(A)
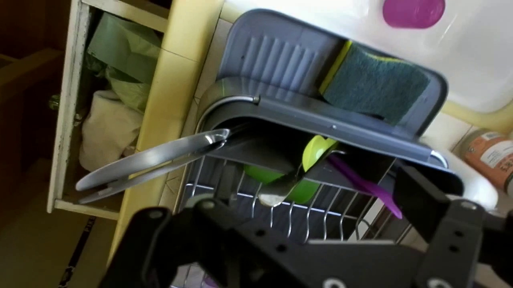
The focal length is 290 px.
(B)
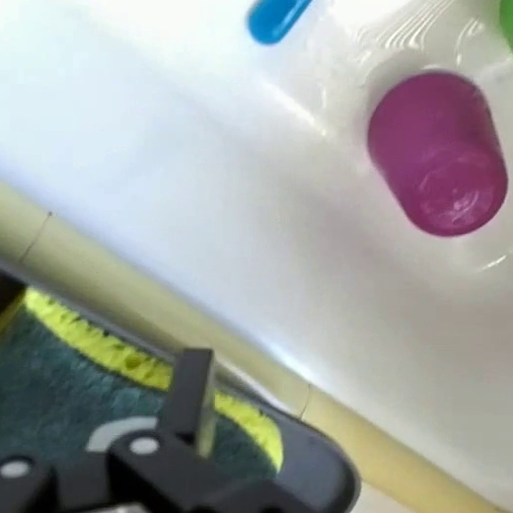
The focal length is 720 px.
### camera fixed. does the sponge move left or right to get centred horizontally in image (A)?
Left

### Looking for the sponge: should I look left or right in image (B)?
Left

